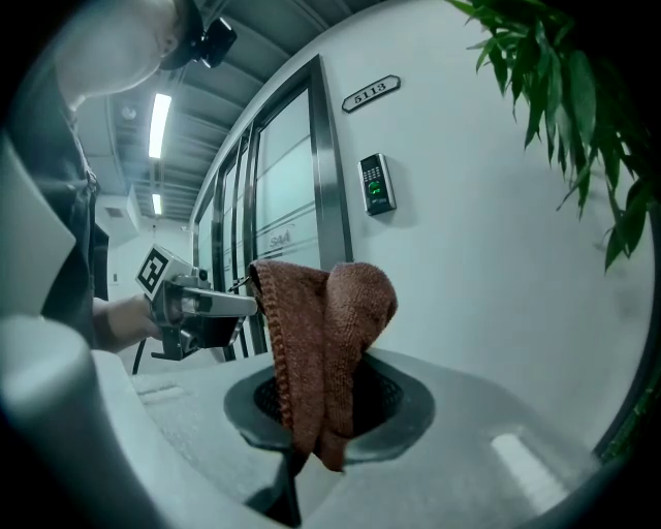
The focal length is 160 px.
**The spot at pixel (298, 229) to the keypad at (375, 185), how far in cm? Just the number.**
46.1

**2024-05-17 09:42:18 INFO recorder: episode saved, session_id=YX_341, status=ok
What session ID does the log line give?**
The session ID in the log line is YX_341.

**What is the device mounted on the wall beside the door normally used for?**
Controlling access to the door

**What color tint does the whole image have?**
A cool blue-green tint

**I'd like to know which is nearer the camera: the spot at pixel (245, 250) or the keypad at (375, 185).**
keypad at (375, 185)

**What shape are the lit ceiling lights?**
Long and rectangular

